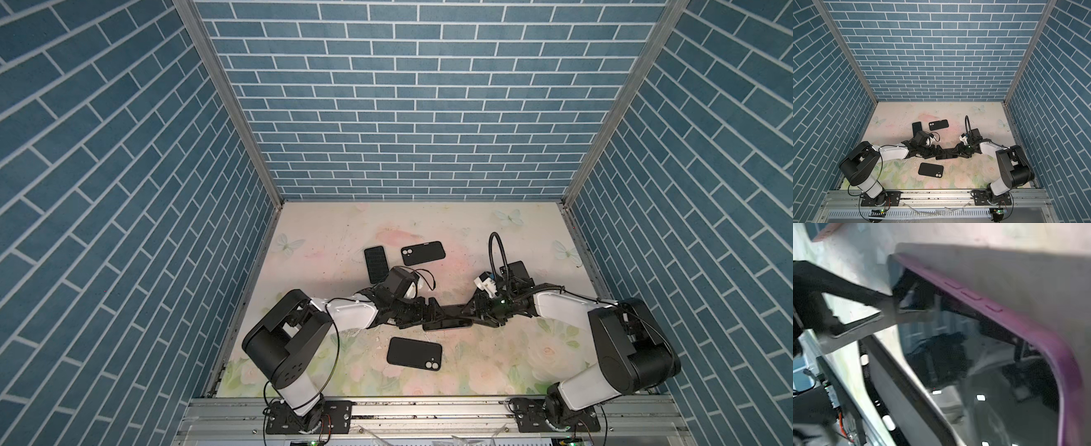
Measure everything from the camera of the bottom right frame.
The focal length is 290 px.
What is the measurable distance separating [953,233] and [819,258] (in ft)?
0.944

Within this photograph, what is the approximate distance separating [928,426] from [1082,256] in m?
0.160

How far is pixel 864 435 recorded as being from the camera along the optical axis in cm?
45.6

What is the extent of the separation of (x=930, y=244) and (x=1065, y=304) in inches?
3.21

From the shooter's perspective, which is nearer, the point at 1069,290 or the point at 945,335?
the point at 1069,290

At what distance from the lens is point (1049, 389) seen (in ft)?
0.283

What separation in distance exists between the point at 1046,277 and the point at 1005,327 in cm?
2.1

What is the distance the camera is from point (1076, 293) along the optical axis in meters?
0.088

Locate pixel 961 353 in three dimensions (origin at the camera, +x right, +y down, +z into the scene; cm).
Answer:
(1.0, 0.8, 12.9)

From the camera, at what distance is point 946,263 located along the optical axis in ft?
0.470

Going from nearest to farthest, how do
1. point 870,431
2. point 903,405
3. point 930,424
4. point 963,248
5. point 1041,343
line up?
point 1041,343, point 963,248, point 930,424, point 903,405, point 870,431

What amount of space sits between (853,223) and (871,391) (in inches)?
6.43

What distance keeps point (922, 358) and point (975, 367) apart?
5.3cm

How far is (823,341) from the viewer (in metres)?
0.206

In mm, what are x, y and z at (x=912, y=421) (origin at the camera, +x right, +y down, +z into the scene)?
(-21, 62, 242)

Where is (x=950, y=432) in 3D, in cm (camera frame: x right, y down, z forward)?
(0.8, 6.1, 20.6)

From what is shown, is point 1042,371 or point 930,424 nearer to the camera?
point 1042,371

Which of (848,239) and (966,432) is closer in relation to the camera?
(966,432)

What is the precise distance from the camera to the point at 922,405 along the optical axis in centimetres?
22.3

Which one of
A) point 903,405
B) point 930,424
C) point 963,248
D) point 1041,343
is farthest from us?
point 903,405

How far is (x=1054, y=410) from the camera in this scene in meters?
0.086

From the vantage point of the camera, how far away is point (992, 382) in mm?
113

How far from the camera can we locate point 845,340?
0.207 m
